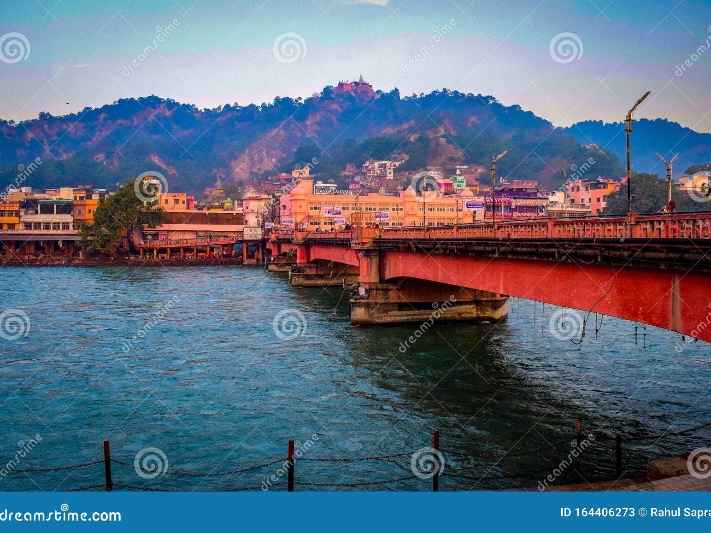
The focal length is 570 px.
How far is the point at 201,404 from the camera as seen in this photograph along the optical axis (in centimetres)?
2226

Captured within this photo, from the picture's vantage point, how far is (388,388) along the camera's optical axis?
24991 millimetres

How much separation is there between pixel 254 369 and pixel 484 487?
15347mm

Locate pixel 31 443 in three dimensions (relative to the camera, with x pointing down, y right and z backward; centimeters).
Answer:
(570, -1041, -1839)

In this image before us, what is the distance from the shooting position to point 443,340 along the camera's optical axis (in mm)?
34249

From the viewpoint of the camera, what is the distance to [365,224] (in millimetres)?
45902

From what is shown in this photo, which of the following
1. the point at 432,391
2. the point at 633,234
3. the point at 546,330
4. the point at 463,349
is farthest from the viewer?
the point at 546,330

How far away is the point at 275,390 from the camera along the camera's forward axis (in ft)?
79.4

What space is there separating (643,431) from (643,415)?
5.65ft

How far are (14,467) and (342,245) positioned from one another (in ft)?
130

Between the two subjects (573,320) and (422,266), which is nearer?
(422,266)

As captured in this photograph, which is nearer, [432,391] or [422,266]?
[432,391]

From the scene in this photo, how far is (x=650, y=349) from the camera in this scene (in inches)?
1228

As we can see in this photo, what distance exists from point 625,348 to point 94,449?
26901 mm

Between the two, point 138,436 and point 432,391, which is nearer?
point 138,436

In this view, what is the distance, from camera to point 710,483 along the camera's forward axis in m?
11.9

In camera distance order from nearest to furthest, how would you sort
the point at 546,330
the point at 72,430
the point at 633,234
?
1. the point at 633,234
2. the point at 72,430
3. the point at 546,330

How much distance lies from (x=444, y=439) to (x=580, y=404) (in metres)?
6.46

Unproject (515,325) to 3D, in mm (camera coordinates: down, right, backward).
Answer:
(4133, 11315, -40181)

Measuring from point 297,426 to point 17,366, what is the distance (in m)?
17.0

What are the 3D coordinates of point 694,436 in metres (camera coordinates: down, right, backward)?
(5.39, 10.71, -17.97)

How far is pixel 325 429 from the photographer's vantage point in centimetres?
1969

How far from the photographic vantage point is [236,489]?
15034 millimetres
